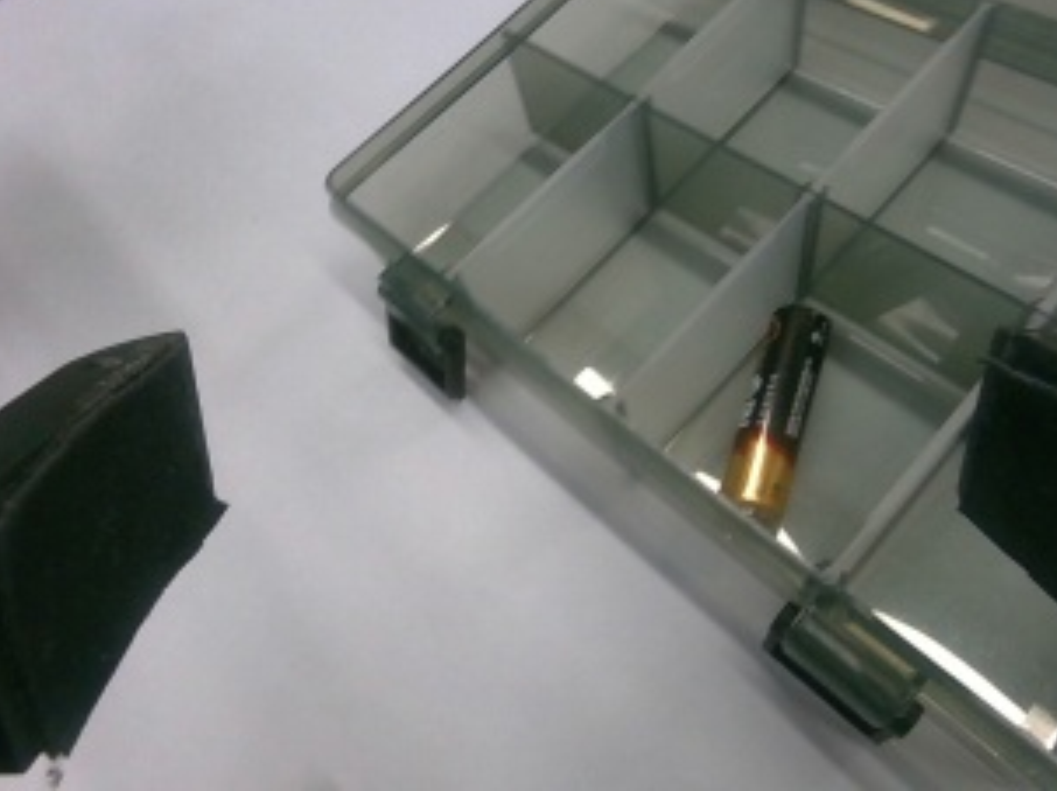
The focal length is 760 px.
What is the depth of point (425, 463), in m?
0.194
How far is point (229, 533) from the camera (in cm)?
19.8
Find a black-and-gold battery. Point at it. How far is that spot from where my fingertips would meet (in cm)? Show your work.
Where the fingertips would meet: at (587, 415), depth ≈ 11.2 cm
Black-and-gold battery: at (782, 386), depth ≈ 16.9 cm
Forward = object depth − fingertip depth = 16.9 − 11.2 = 5.7 cm
Right of the fingertips ≈ 4.8 cm
Down from the fingertips ≈ -0.3 cm
Straight-line distance = √(forward² + right² + down²) = √(5.7² + 4.8² + (-0.3)²) = 7.5 cm
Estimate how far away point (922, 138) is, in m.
0.188
